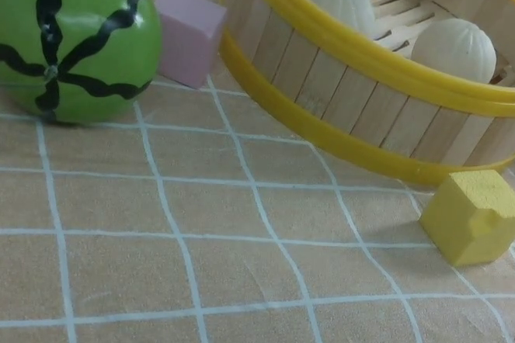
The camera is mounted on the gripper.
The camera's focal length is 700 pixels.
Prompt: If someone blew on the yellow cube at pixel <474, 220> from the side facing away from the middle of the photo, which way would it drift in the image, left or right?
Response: left

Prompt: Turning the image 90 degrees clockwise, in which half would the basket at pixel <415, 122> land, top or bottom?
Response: bottom

